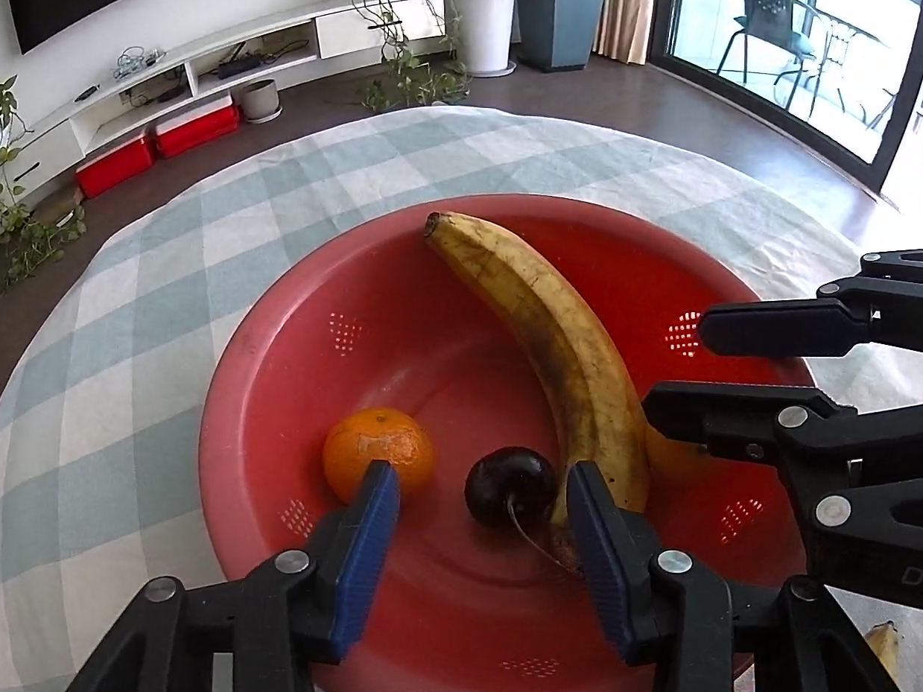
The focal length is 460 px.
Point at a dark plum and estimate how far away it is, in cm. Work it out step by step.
Position in the image: (506, 486)
Endpoints: (510, 446), (510, 527)
Size in pixels = 527 - 446 = 81 px
Real size ≈ 2.7 cm
Depth = focal length × real size / size in pixels = 460 × 2.7 / 81 = 15.3 cm
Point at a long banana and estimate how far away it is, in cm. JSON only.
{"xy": [554, 325], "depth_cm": 16.9}
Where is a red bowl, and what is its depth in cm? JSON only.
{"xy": [258, 415], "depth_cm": 13.1}
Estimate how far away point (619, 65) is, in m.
2.00
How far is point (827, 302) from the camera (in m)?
0.11
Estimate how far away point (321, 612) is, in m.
0.07
